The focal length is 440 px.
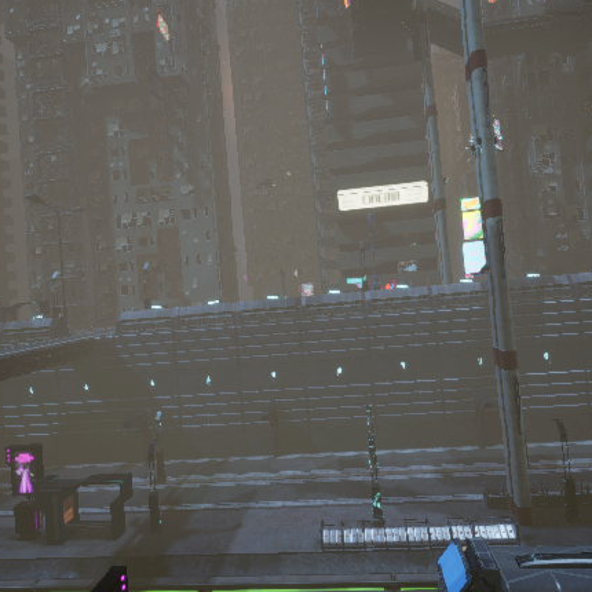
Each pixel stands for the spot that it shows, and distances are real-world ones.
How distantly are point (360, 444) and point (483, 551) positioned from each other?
78.1 ft

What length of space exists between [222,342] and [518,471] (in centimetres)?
2581

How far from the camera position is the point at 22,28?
5680 centimetres

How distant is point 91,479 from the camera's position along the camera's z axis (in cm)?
2964

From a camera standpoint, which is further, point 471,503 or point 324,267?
point 324,267

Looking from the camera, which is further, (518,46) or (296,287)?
(296,287)

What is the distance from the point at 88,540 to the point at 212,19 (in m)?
63.6

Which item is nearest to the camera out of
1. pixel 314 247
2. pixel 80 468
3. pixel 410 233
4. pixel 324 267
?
pixel 80 468

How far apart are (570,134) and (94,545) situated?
58602mm

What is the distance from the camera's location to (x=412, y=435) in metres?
39.3

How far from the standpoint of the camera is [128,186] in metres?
57.3

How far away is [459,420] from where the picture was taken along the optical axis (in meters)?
38.7

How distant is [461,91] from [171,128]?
1831 inches

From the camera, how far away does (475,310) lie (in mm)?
37959

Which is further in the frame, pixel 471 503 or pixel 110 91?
pixel 110 91

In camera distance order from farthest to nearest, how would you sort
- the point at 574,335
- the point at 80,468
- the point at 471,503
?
1. the point at 80,468
2. the point at 574,335
3. the point at 471,503

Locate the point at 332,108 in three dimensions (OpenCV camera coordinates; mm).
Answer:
(4358, -22234, 50626)

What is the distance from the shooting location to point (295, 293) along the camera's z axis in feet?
262

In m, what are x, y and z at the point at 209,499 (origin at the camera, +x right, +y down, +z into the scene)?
(-6.29, 14.90, 33.69)

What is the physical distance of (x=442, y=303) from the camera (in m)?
39.0

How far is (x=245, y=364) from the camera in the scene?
4106 centimetres

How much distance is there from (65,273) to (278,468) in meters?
37.2

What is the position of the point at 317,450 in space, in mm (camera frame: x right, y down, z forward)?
(2005, 13865, 40568)
